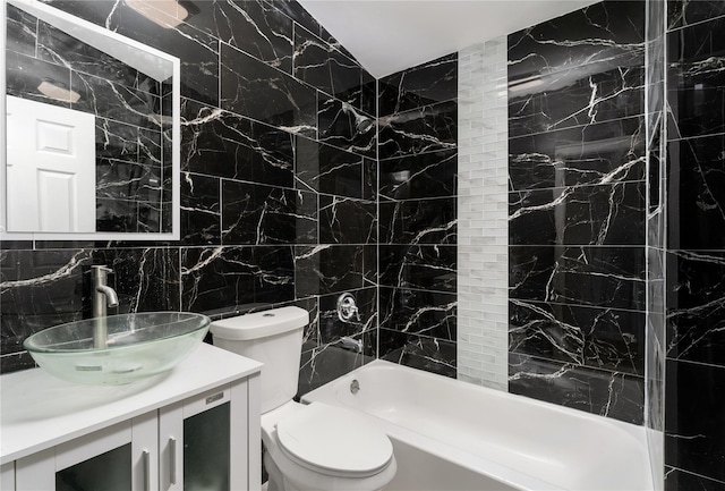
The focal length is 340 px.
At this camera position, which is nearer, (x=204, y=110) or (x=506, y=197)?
(x=204, y=110)

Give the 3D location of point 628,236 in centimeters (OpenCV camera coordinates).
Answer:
(131, -4, 169)

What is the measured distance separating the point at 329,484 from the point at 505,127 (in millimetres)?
1984

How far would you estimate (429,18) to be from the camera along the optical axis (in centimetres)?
192

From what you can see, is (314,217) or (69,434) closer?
(69,434)

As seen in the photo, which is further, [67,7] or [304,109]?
[304,109]

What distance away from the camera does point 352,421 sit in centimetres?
151

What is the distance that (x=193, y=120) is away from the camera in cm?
146

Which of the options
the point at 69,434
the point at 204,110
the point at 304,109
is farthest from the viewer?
the point at 304,109

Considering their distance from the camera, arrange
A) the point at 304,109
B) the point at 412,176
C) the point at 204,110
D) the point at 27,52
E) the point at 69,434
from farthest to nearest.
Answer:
the point at 412,176 → the point at 304,109 → the point at 204,110 → the point at 27,52 → the point at 69,434

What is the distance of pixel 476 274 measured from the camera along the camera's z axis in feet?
6.99

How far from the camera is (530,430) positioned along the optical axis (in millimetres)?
1888

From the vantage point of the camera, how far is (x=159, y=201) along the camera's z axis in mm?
1372

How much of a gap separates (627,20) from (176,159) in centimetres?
222

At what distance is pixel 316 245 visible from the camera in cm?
205

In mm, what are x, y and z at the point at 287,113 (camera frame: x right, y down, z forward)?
(-413, -720, 1870)

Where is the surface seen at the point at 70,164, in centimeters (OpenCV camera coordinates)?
(-98, -27, 115)

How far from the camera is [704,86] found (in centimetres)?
103

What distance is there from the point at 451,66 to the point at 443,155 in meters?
0.58

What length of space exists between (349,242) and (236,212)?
2.78 feet

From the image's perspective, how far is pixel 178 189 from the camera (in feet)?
4.63

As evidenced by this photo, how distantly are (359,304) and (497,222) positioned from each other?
1046 mm

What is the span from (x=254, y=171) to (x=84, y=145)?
2.21 ft
